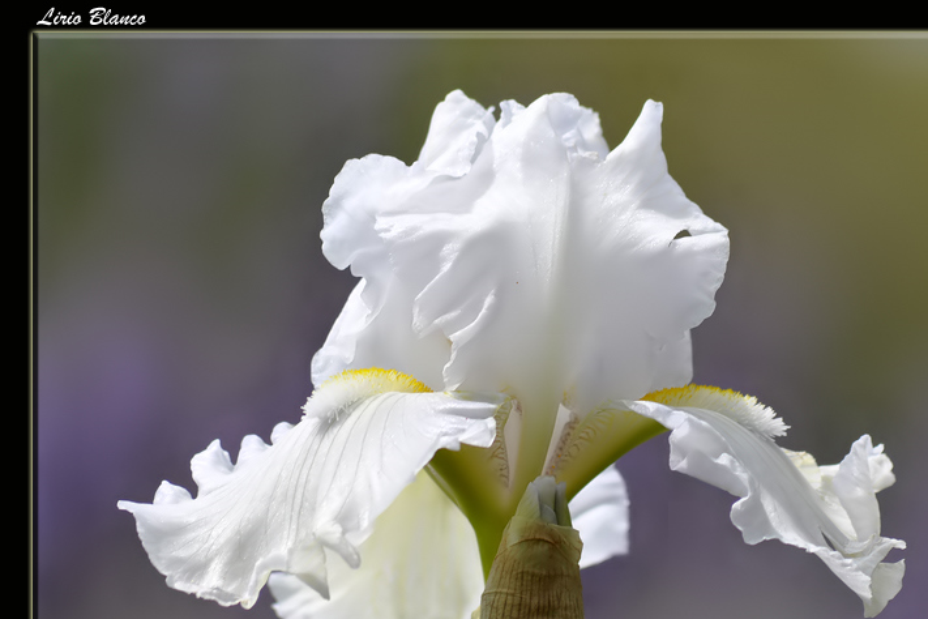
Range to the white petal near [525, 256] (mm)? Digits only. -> 239
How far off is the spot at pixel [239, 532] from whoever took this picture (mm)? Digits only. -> 227
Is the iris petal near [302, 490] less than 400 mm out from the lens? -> Yes.
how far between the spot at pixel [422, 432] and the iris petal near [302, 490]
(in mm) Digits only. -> 23
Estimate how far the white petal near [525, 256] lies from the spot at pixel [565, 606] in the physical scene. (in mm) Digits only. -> 60
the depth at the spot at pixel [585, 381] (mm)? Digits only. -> 243
